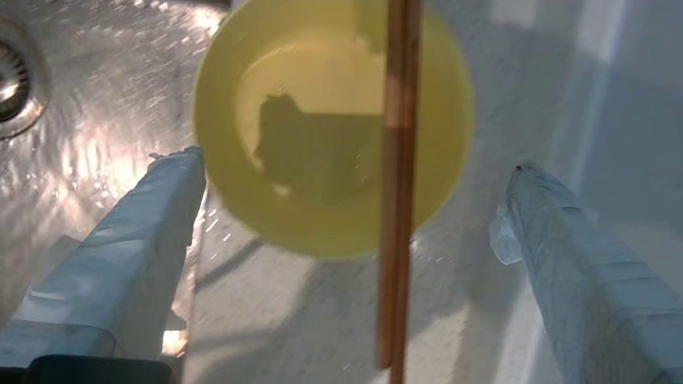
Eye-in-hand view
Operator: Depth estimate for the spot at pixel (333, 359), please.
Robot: 247 millimeters
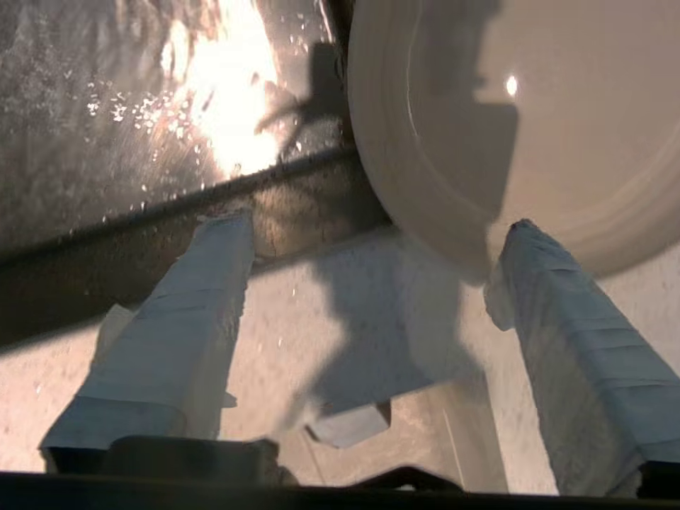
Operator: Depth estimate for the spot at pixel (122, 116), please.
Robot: 404 millimeters
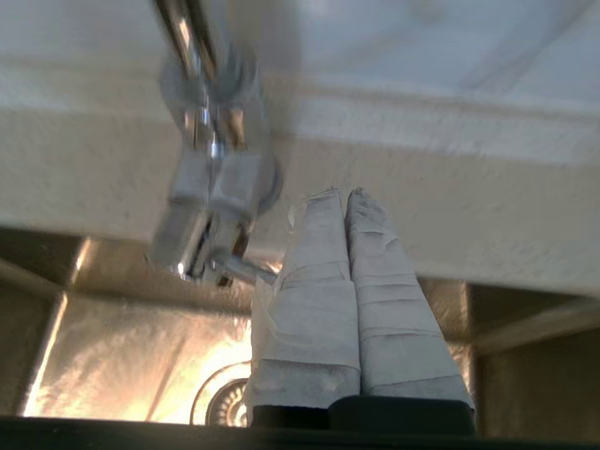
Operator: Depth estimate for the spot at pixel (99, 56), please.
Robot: 256 millimeters
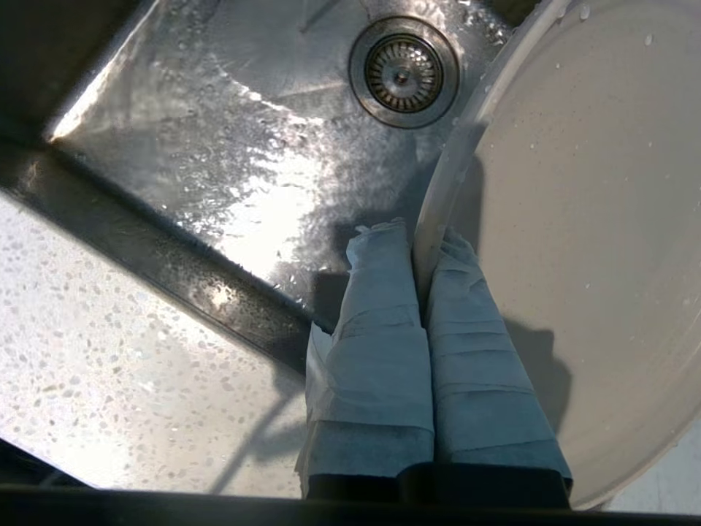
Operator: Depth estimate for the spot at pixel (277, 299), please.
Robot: 461 millimeters
